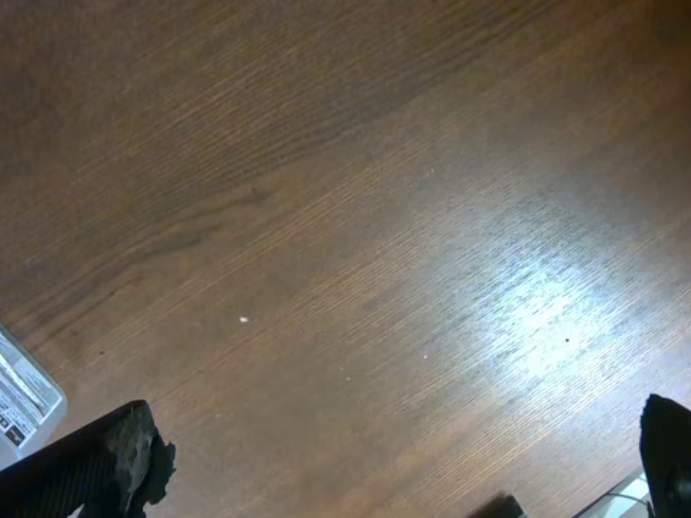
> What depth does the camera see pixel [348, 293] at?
About 327 mm
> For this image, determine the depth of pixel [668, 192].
About 341 mm
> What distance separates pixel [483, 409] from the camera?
About 362 mm
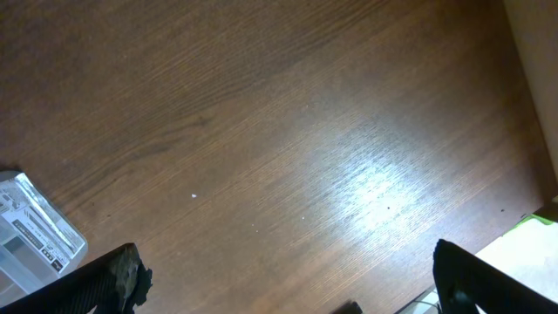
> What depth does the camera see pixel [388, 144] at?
About 352 mm
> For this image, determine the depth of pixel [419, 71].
About 340 mm
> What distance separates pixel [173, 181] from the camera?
About 310 mm
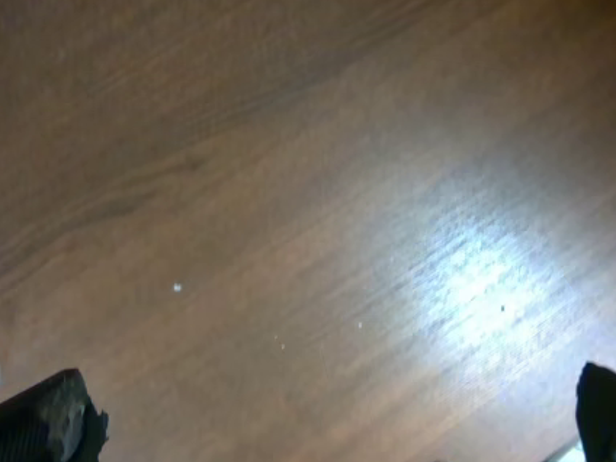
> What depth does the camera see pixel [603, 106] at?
About 345 mm
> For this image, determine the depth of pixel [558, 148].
About 346 mm
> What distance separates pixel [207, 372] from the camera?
About 336 mm
